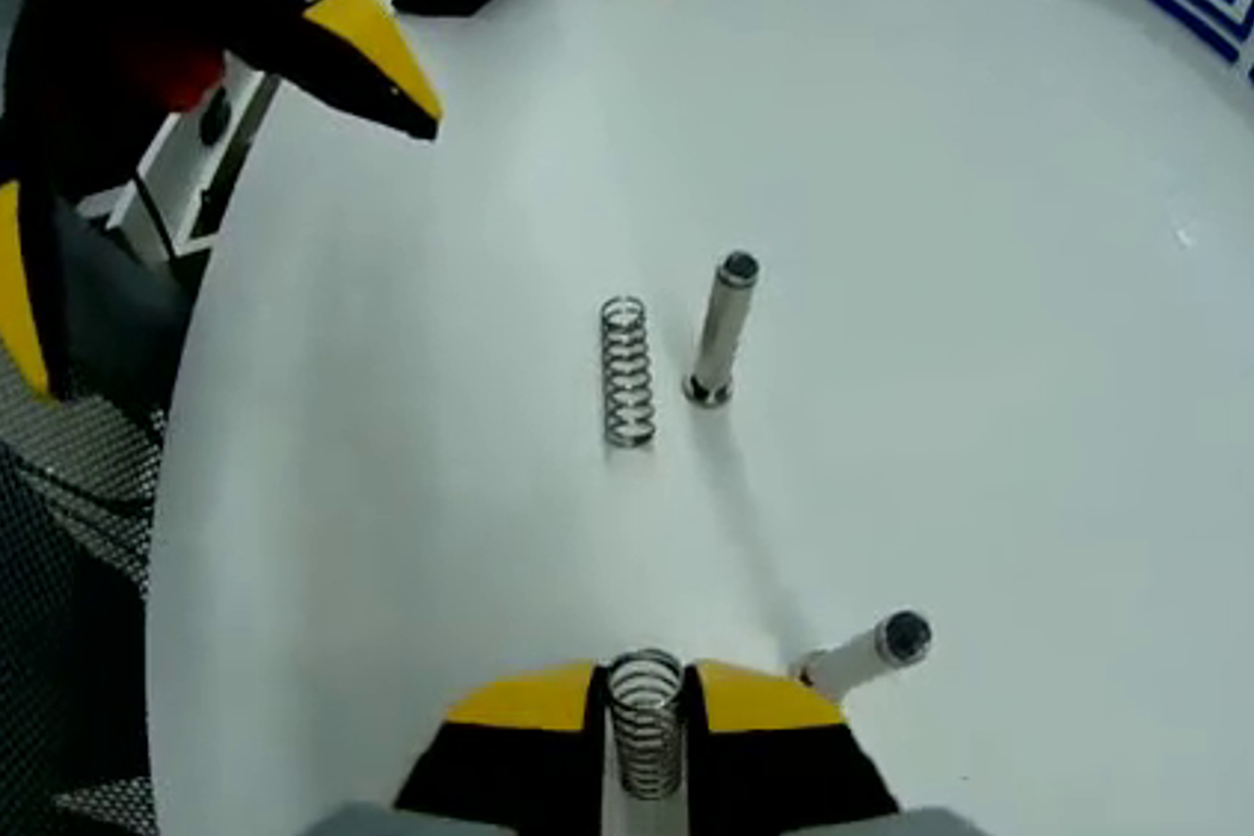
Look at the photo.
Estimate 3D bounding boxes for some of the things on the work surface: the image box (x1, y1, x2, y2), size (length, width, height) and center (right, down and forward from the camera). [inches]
metal pin: [685, 252, 759, 406], [0.5, 0.4, 2.3], [1.0, -0.9, 7.1] in

